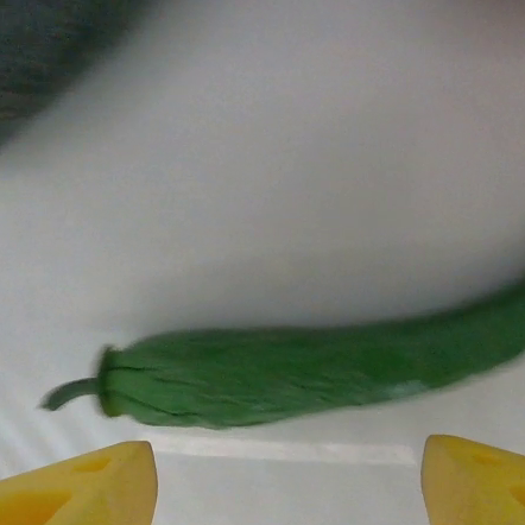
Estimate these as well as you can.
In the direction the fingers point, how far is the green vegetable at (295,373) ahead of the jaws?
3 cm.
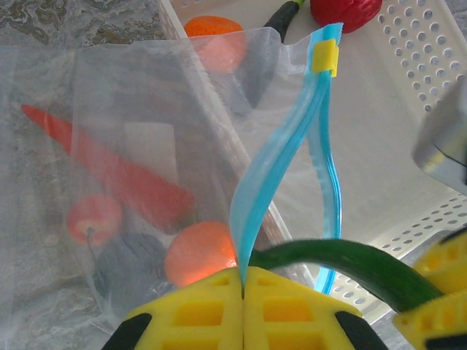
In the direction the fingers point, how far is the round orange fruit at (201,251) ahead of the jaws?
[A] 7 cm [B] 11 cm
B
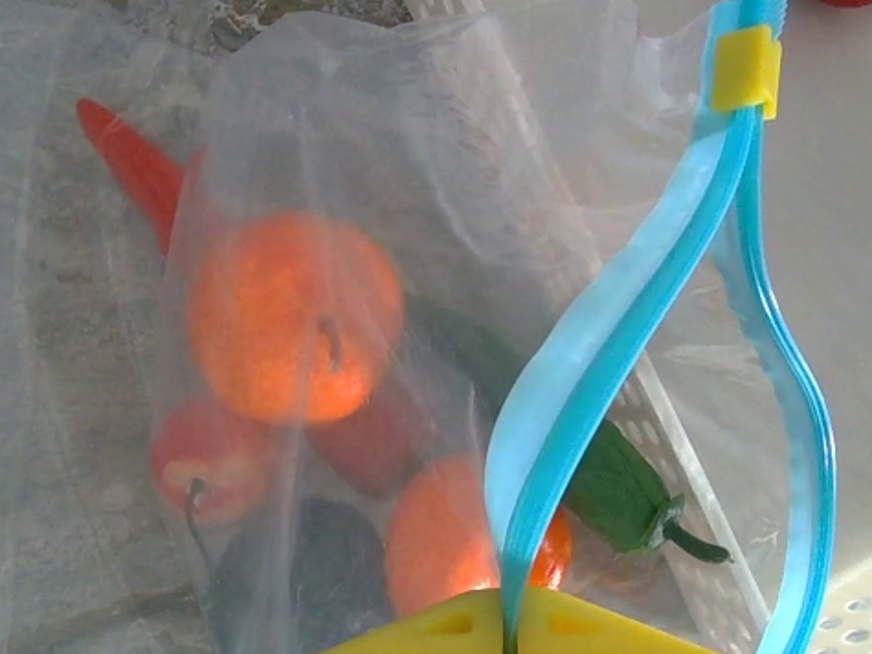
In the direction the fingers point, how far is the zip-top bag at (331,135) ahead of the jaws?
[A] 22 cm [B] 47 cm
A
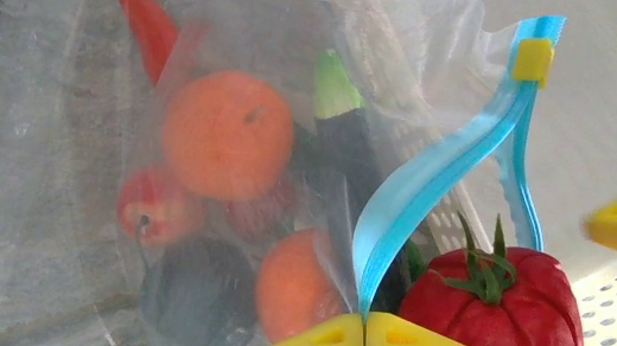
In the direction the fingers point, how far is the bag at (64,117) ahead of the jaws?
[A] 18 cm [B] 39 cm [C] 8 cm [D] 4 cm
A
